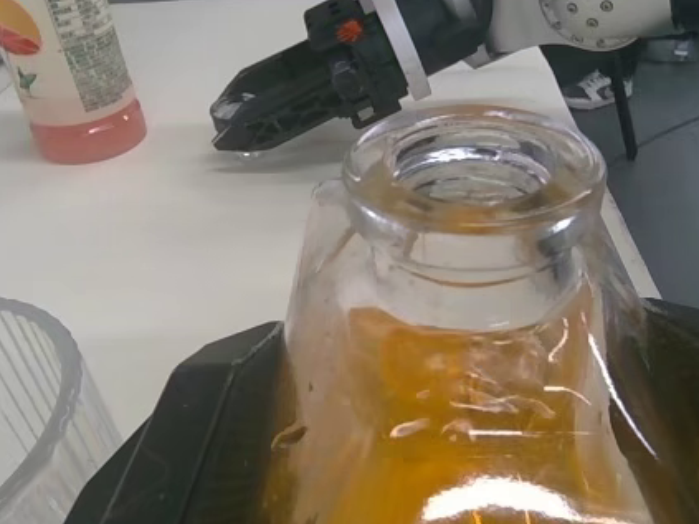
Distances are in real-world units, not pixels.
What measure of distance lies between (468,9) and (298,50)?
0.09 metres

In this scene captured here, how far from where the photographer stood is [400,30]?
31.6cm

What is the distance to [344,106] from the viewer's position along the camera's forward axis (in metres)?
0.34

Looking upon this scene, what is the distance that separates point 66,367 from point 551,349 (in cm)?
8.3

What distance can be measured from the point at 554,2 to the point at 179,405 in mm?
296

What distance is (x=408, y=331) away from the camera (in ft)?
0.28

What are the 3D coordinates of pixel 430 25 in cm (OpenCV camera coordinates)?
(4.1, -11.9, 32.7)

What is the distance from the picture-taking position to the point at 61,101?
0.37 metres

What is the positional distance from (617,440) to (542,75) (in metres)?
0.40

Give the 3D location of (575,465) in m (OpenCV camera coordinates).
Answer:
(0.026, 0.023, 0.072)

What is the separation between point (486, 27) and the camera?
1.081ft

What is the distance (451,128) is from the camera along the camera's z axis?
0.10m

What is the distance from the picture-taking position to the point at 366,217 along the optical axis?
0.09 meters

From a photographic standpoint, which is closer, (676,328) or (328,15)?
(676,328)

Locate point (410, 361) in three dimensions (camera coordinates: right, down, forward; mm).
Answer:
(8, 13, 82)

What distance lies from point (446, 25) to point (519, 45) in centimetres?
3.9

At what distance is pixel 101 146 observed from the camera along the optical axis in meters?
0.38

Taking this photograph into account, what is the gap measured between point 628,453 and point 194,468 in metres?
0.05

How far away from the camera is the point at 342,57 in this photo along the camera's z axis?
0.33 m

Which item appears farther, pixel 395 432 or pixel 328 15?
pixel 328 15

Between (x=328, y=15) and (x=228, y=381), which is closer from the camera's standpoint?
(x=228, y=381)
